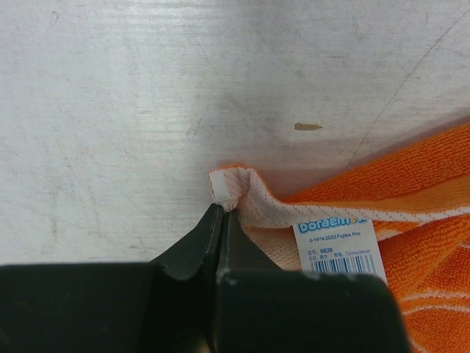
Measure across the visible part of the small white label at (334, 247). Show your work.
Actual span ≈ 3.4 cm
Endpoints: (297, 245), (379, 251)
Span in the image = √((379 - 297)² + (251 - 245)²) = 82 px
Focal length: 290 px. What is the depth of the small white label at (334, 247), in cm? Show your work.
Depth = focal length · actual span / span in the image = 290 · 3.4 / 82 = 12.0 cm
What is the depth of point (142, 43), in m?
0.119
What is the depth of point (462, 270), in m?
0.146
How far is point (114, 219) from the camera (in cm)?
16.8
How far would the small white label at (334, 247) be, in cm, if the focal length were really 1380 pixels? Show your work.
Depth = focal length · actual span / span in the image = 1380 · 3.4 / 82 = 57.2 cm
